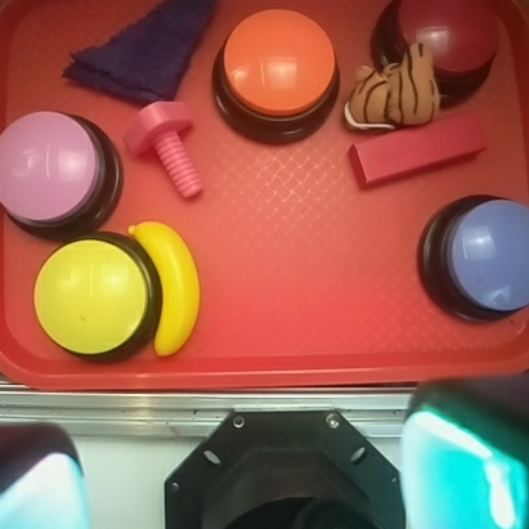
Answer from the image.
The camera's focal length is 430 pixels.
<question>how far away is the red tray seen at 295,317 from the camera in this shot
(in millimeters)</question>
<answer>Roughly 289 mm from the viewpoint.</answer>
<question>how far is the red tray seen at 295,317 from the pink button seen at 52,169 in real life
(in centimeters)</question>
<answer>Just about 18.3 cm.</answer>
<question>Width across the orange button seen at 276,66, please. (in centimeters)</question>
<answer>Around 7.0 cm across.</answer>
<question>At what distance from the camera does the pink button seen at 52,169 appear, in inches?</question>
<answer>It's roughly 10.3 in from the lens.</answer>
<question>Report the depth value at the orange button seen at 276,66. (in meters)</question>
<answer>Close to 0.260 m.</answer>
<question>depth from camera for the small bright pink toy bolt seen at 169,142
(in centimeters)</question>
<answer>I'd say 27.1 cm.</answer>
